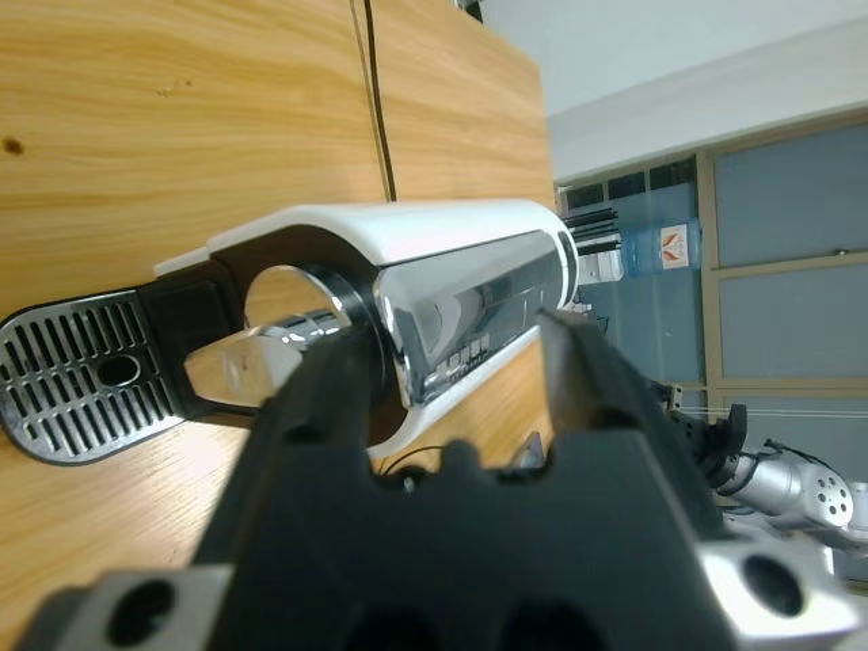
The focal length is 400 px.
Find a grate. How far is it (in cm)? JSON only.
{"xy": [83, 383], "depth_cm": 20.5}
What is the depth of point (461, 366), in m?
0.156
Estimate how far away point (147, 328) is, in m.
0.229
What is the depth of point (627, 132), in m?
1.966
